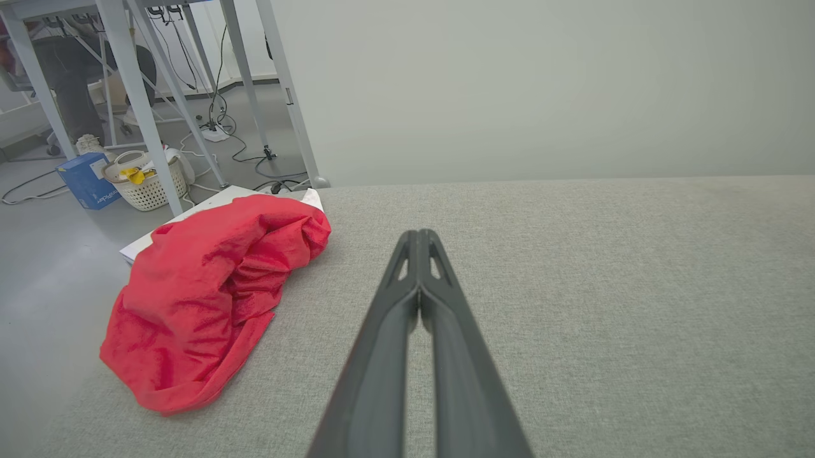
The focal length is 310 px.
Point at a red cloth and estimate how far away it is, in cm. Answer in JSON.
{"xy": [199, 298], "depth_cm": 21.3}
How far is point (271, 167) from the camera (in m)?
1.277
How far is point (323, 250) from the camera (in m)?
0.330
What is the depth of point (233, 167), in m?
1.307
